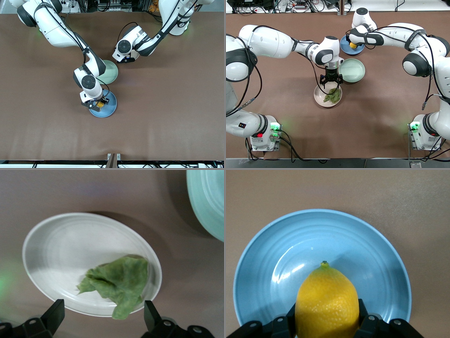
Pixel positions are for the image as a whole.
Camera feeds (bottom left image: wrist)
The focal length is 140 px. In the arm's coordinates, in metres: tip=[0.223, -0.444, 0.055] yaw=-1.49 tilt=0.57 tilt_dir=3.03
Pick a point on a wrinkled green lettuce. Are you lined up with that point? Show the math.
Wrinkled green lettuce: pixel (119, 282)
Where the gripper would land: (109, 281)
Error right in the image: about 0.015 m
Error up in the image: about 0.003 m
Image right, in the arm's axes = (cos(yaw), sin(yaw)) = (cos(-1.49), sin(-1.49)) = (0.081, -0.997)
Image up, in the arm's axes = (-sin(yaw), cos(yaw)) = (0.997, 0.081)
Move = error right * image right + error up * image up = 0.015 * (0.081, -0.997) + 0.003 * (0.997, 0.081) = (0.004, -0.015) m
Goal = tip + move = (0.223, -0.444) + (0.004, -0.015) = (0.227, -0.459) m
Distance to move = sqrt(0.004^2 + (-0.015)^2) = 0.016 m
Lined up (within 0.02 m)? 0.016 < 0.02, so yes
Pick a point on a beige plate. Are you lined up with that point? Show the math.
Beige plate: pixel (63, 250)
Where the gripper would land: (109, 281)
Error right in the image: about -0.068 m
Error up in the image: about 0.037 m
Image right, in the arm's axes = (cos(yaw), sin(yaw)) = (cos(-1.49), sin(-1.49)) = (0.081, -0.997)
Image up, in the arm's axes = (-sin(yaw), cos(yaw)) = (0.997, 0.081)
Move = error right * image right + error up * image up = -0.068 * (0.081, -0.997) + 0.037 * (0.997, 0.081) = (0.031, 0.071) m
Goal = tip + move = (0.223, -0.444) + (0.031, 0.071) = (0.254, -0.373) m
Distance to move = sqrt(0.031^2 + 0.071^2) = 0.077 m
Lined up (within 0.02 m)? 0.077 >= 0.02, so no
